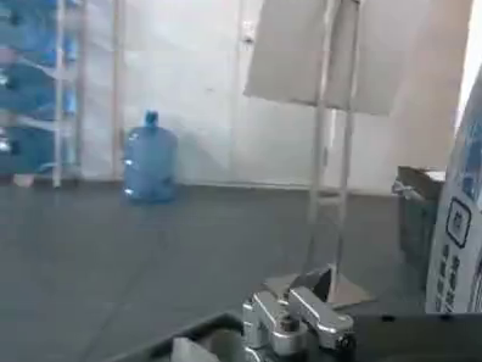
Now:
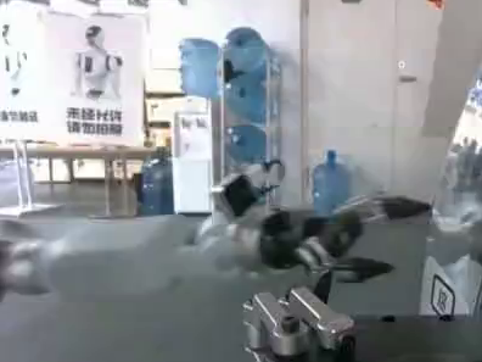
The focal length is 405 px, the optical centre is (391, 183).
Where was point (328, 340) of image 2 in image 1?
on the gripper
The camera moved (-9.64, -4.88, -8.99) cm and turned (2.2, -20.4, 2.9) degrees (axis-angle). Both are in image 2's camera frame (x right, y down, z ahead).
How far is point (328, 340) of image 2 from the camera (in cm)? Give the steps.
Same point in image 1: it moves with the camera, so can't triangulate
Depth by eye ≈ 13.8 cm
